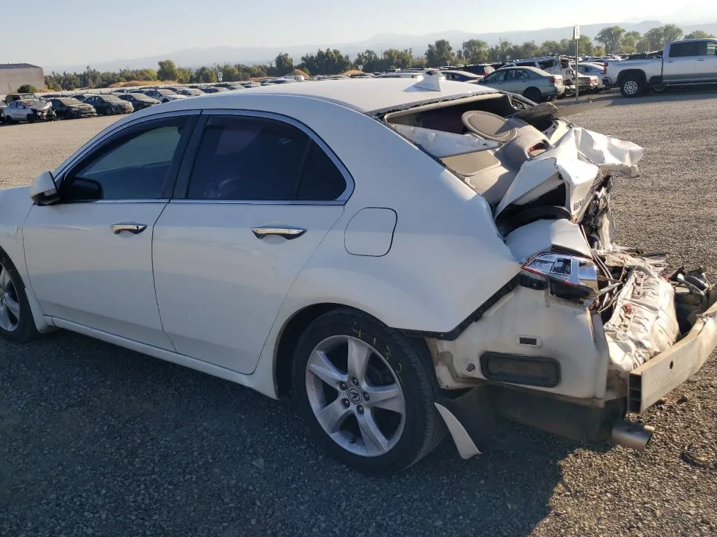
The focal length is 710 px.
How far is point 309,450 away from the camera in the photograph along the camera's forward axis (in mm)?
3614

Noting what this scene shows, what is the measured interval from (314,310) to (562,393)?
120 cm

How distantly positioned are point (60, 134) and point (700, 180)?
2506 centimetres

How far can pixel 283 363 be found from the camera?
358 centimetres

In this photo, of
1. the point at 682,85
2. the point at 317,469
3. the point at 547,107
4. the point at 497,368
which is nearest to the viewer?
the point at 497,368

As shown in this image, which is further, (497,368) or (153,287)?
(153,287)

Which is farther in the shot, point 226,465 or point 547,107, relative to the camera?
point 547,107

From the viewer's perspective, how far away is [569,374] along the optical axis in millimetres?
2771

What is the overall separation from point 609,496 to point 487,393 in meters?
0.71

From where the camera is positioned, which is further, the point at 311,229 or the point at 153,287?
the point at 153,287

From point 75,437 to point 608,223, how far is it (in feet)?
10.9

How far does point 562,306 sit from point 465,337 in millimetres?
399

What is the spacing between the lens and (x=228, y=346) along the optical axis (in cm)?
369

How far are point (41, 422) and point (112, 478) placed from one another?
2.81 feet

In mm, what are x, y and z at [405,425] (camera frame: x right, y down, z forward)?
(208, 695, 3137)

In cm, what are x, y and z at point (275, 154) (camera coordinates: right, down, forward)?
(-42, -57, 358)

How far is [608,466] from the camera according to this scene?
132 inches

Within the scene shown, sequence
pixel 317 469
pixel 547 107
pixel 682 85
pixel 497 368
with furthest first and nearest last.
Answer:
1. pixel 682 85
2. pixel 547 107
3. pixel 317 469
4. pixel 497 368

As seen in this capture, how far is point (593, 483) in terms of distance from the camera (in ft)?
10.6

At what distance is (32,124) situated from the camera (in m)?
38.1

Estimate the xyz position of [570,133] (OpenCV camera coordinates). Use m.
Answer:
(1.13, -0.72, 3.85)

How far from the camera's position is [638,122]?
17788mm

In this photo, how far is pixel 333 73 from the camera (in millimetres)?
72739
